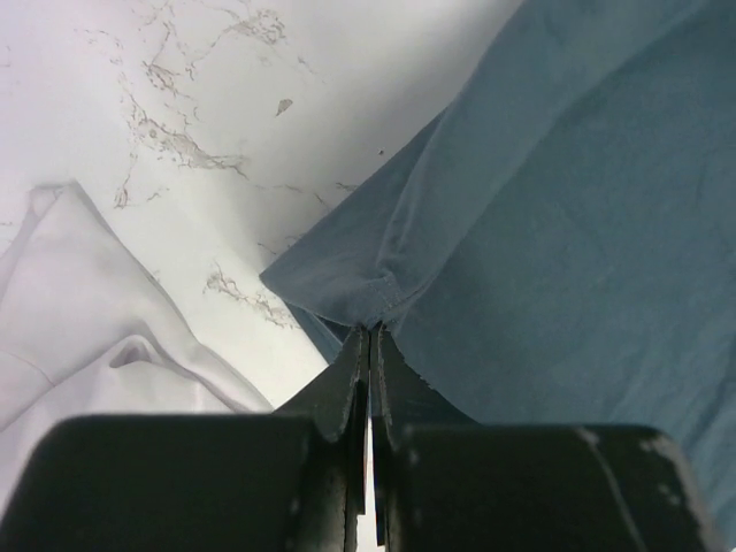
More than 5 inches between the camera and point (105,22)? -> yes
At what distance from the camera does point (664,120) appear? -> 10.6 inches
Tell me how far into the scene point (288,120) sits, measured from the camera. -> 10.3 inches
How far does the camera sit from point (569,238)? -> 11.0 inches
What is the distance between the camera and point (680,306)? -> 11.3 inches
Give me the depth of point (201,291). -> 10.9 inches
